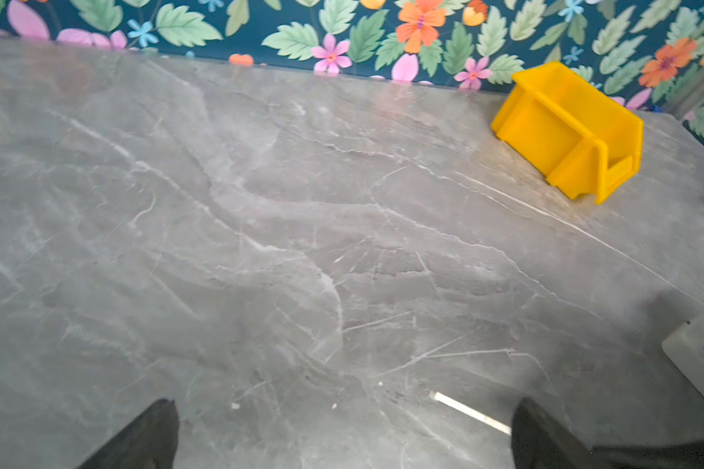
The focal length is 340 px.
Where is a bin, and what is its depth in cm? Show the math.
Position in the image: (564, 128)
Endpoints: (511, 92), (632, 177)
Apparent span = √((632 − 511)² + (177 − 92)²) = 148 px
Real span ≈ 18.7 cm
Depth = focal length × real span ÷ apparent span = 340 × 18.7 ÷ 148 = 43.0 cm
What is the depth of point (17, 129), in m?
0.331
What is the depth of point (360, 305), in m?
0.302
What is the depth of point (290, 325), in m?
0.279
